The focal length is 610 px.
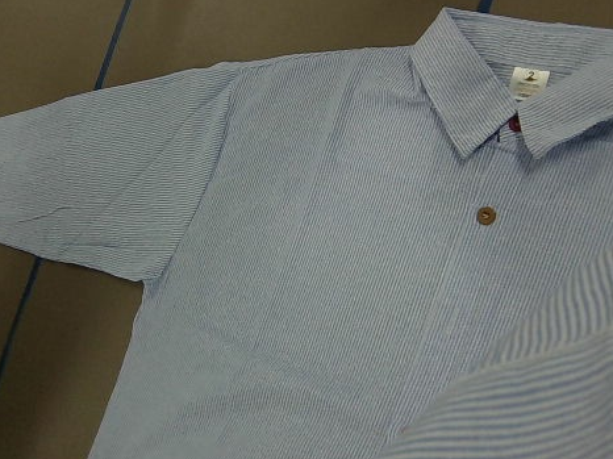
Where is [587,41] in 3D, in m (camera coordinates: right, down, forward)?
(0.201, -0.134, 0.427)

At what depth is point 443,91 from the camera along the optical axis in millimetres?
465

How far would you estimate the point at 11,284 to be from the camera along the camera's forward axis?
0.684 m

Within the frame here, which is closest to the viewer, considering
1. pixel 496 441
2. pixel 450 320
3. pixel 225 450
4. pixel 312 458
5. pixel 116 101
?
pixel 496 441

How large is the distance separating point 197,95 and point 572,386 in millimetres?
488

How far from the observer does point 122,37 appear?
0.661m

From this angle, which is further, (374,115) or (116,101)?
(116,101)

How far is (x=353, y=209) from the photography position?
19.45 inches

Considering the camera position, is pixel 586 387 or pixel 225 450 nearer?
pixel 586 387

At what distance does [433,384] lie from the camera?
44.0 cm

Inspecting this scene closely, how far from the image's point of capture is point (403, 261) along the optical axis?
466mm

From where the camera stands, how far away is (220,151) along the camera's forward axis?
22.55 inches

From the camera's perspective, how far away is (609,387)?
0.174 metres

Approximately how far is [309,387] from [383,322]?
80 mm

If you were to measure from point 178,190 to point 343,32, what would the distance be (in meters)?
0.215

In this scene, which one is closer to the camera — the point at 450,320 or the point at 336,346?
the point at 450,320

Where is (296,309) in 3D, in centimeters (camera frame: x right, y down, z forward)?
(-0.8, 6.6, 50.2)

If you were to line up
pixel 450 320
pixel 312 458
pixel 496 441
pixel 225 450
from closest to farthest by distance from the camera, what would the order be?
pixel 496 441 → pixel 450 320 → pixel 312 458 → pixel 225 450

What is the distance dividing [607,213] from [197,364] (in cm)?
35.2

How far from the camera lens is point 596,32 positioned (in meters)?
0.425

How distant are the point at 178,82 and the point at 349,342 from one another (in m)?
0.315

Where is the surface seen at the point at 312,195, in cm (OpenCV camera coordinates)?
(0.5, -2.9, 51.4)

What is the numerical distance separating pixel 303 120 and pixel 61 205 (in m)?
0.303
